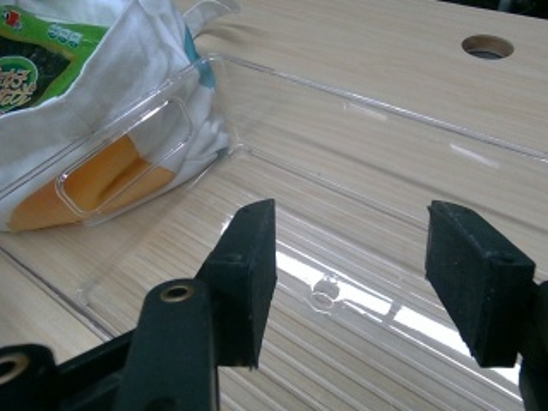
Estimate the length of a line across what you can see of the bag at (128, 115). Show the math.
Physical size ≈ 13.2 cm
Edges: (2, 115), (218, 115)
Size in the image = 218 − 2 = 216 px
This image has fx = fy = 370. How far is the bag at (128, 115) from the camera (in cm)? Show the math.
Distance from the camera = focal length × physical size ÷ size in the image = 370 × 13.2 ÷ 216 = 22.6 cm
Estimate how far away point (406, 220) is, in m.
0.239
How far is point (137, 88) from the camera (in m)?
0.208
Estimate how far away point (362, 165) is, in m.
0.273
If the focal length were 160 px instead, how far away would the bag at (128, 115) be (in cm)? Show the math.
Distance from the camera = focal length × physical size ÷ size in the image = 160 × 13.2 ÷ 216 = 9.8 cm
